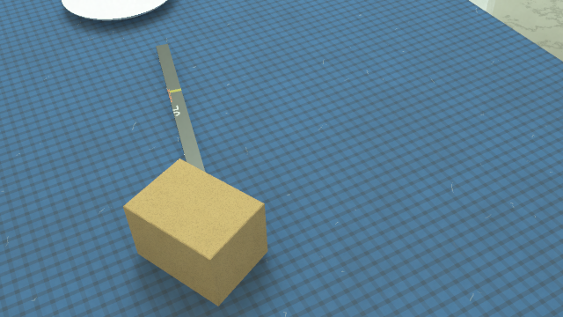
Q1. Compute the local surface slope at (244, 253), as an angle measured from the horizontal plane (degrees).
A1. 90°

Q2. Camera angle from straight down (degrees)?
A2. 46°

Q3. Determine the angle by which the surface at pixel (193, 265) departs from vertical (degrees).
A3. 0°

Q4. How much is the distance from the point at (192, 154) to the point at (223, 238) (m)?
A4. 0.18 m

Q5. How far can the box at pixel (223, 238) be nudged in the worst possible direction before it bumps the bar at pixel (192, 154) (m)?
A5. 0.02 m

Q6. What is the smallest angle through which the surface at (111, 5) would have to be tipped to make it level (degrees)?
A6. 0°

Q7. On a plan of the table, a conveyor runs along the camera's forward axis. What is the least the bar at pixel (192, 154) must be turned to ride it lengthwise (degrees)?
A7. 15°

